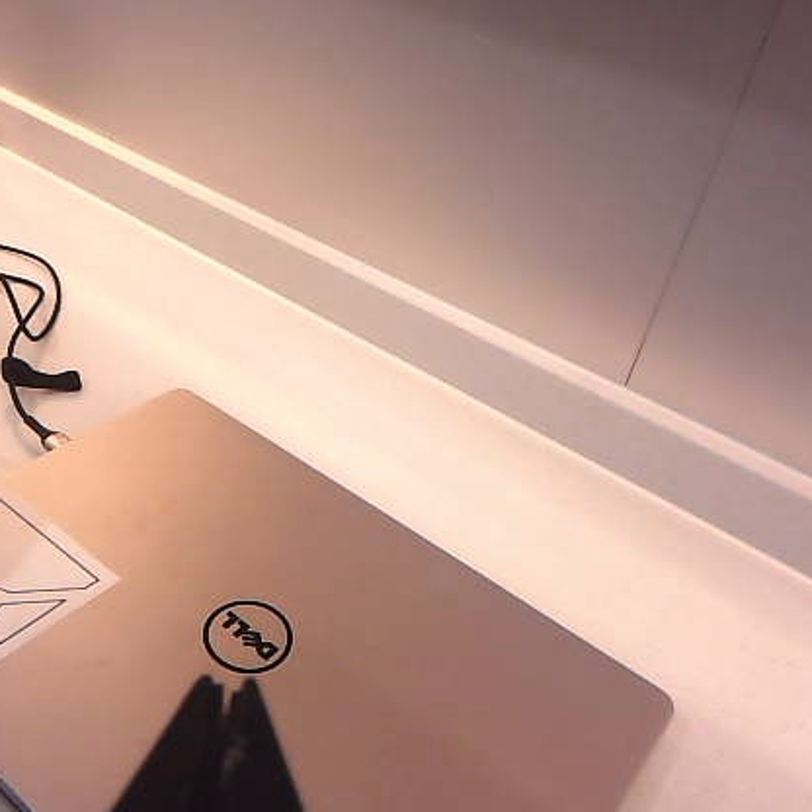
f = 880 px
(1) How far does the TCP still need to travel forward to reach the level of the silver-grey Dell laptop at (323, 690)? A rough figure will do.
Solution: 19 centimetres
